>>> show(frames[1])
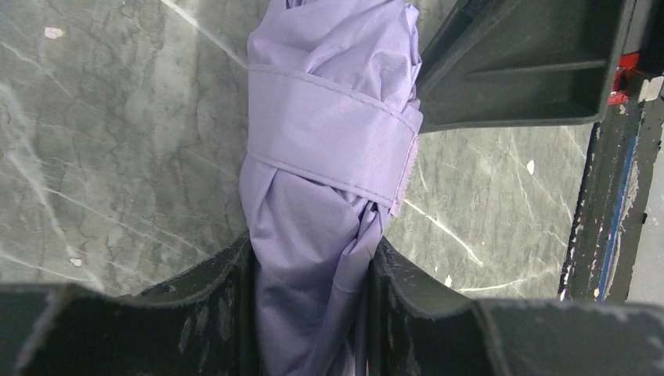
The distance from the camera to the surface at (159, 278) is 13.5 cm.
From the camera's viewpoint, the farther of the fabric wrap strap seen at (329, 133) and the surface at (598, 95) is the surface at (598, 95).
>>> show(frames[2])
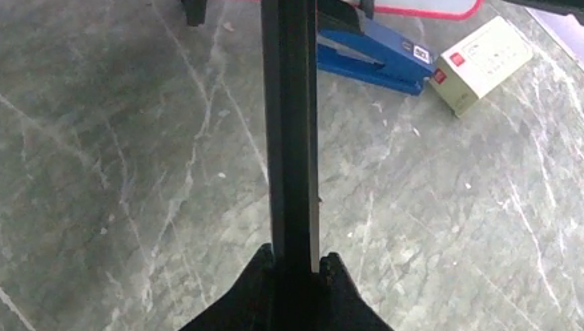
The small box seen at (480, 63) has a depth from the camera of 53.8 cm.
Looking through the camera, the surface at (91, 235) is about 38.2 cm away.
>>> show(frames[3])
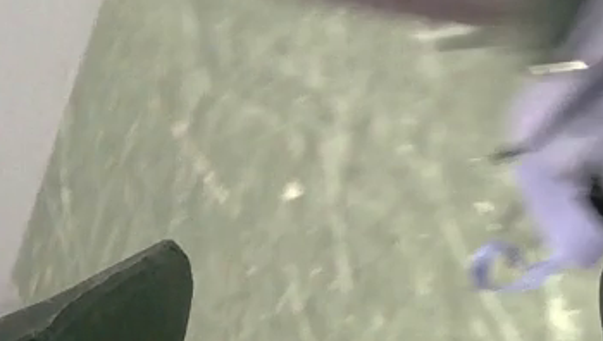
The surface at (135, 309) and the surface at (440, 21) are 6.8 cm apart.
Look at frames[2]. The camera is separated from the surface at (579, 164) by 57.3 cm.
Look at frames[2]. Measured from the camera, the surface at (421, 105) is 53.4 cm away.
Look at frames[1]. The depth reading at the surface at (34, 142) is 11.2 cm.
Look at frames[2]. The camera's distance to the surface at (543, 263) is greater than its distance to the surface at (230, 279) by 9.9 cm.
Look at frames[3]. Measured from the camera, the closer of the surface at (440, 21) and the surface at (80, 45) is the surface at (440, 21).
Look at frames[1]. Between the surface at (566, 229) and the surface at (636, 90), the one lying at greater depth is the surface at (566, 229).
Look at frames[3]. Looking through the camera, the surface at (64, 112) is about 67.0 cm away.
